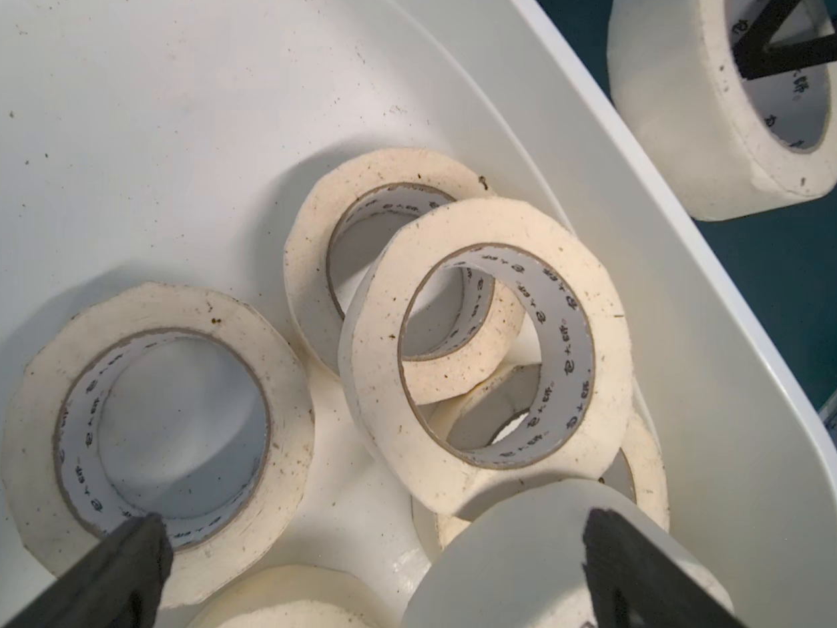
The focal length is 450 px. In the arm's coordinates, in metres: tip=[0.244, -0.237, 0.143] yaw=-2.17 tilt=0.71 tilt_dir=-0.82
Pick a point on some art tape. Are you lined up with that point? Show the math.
Art tape: at (575, 366)
Going straight down, the gripper lands at: (332, 421)
Offset right in the picture ≈ 0.095 m
Offset up in the picture ≈ 0.025 m
Picture right, in the arm's axes = (cos(yaw), sin(yaw)) = (cos(-2.17), sin(-2.17)) = (-0.564, -0.826)
Picture up, in the arm's axes = (-sin(yaw), cos(yaw)) = (0.826, -0.564)
Move = offset right × picture right + offset up × picture up = 0.095 × (-0.564, -0.826) + 0.025 × (0.826, -0.564) = (-0.033, -0.093) m
New position = tip + move = (0.244, -0.237) + (-0.033, -0.093) = (0.211, -0.330) m
Distance to move = √((-0.033)² + (-0.093)²) = 0.099 m
Lined up (within 0.02 m)? 0.099 ≥ 0.02, so no
